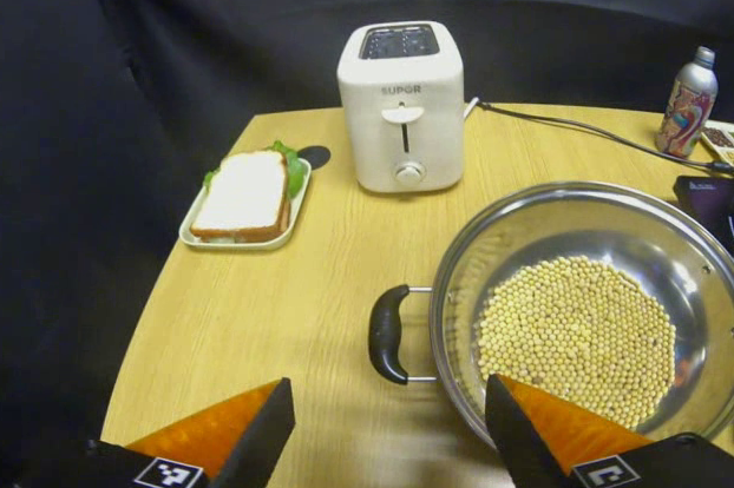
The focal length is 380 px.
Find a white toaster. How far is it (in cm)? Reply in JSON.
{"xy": [401, 59], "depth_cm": 33.2}
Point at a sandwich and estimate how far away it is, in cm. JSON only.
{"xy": [254, 183], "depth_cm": 39.4}
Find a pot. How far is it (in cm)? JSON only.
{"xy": [595, 221], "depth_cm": 31.1}
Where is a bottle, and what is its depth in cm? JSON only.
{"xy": [695, 88], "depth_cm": 34.5}
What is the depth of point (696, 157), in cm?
43.3
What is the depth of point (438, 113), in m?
0.340
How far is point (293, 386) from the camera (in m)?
0.266
